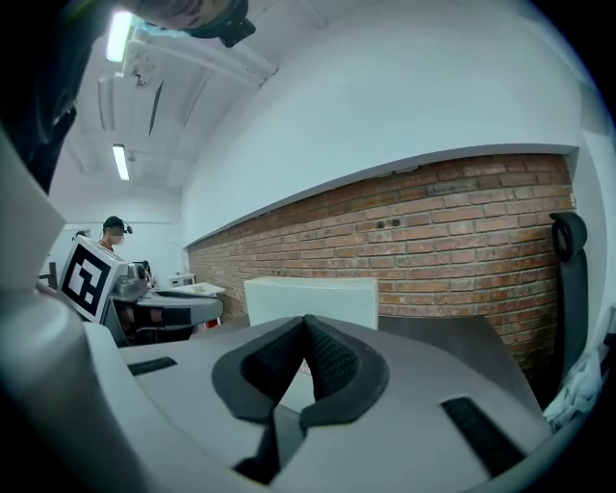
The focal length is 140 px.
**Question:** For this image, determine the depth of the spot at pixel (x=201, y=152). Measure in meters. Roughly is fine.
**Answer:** 2.07

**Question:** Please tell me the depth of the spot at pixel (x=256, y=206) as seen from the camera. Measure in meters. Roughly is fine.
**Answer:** 1.00

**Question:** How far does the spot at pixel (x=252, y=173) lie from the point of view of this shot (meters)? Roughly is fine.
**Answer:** 1.02

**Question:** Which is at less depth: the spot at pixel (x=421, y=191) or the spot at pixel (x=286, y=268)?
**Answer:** spot at pixel (x=421, y=191)

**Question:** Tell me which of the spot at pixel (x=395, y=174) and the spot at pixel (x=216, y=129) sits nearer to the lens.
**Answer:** spot at pixel (x=395, y=174)

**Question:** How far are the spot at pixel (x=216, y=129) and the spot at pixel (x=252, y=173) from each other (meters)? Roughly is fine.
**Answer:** 1.66

